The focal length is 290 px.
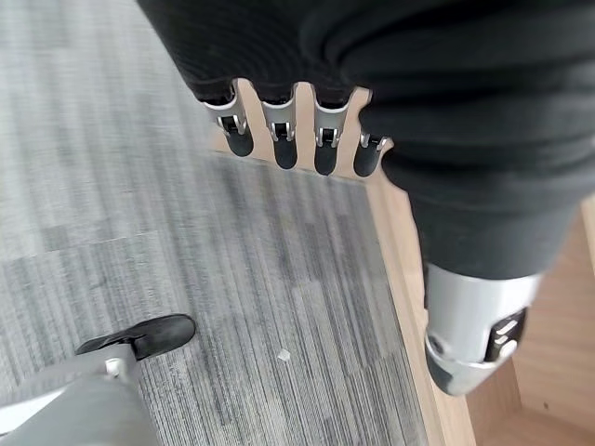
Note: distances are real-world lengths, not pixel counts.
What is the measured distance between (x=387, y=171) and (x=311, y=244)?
2.000 ft

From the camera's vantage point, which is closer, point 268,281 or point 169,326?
point 169,326

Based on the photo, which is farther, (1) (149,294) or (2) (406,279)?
(2) (406,279)

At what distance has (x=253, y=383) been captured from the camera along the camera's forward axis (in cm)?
59.5

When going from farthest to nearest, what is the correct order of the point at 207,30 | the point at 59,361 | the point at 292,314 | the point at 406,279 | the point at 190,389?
the point at 406,279, the point at 292,314, the point at 190,389, the point at 59,361, the point at 207,30

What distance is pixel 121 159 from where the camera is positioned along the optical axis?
52.5 centimetres

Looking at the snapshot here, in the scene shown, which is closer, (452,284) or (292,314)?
(452,284)

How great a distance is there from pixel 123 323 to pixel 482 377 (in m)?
0.571

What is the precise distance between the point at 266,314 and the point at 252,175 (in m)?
0.303

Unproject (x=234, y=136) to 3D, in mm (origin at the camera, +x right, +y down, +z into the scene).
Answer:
(-37, -55, 153)

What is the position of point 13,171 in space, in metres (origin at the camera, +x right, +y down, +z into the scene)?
(-0.466, -0.110, 0.459)

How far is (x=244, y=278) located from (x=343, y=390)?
1.192 ft

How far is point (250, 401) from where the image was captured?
590 millimetres

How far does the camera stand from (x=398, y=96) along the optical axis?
5.9 centimetres

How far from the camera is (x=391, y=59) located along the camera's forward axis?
0.053 m

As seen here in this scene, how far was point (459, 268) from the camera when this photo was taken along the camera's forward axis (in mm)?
66

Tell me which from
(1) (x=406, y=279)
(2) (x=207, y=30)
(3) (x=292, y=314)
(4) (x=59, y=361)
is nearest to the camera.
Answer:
(2) (x=207, y=30)

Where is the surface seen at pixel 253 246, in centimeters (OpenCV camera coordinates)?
(-11.0, 1.4, 61.7)

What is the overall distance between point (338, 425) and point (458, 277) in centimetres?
74.1

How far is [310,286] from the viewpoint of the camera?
671 millimetres

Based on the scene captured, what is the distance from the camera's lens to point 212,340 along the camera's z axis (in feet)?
1.862

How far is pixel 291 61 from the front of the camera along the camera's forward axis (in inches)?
2.80

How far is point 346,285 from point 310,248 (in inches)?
5.27
